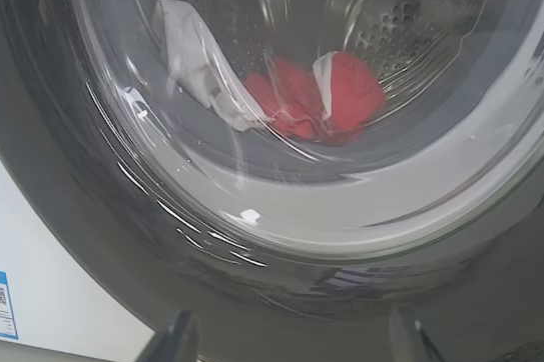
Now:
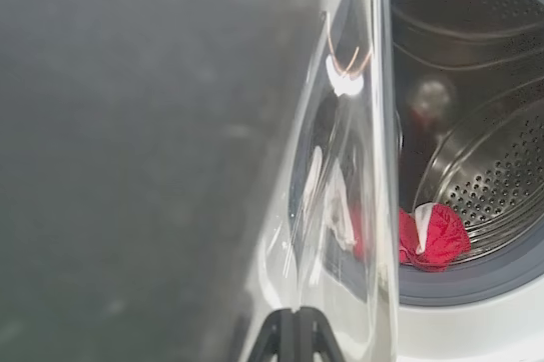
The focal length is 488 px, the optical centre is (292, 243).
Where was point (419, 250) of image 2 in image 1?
[325, 115]
